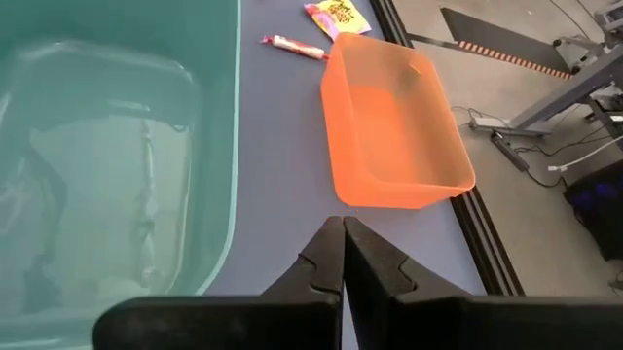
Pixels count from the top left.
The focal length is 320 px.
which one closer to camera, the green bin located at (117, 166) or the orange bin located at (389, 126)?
the green bin
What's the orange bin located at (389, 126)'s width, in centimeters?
13.8 cm
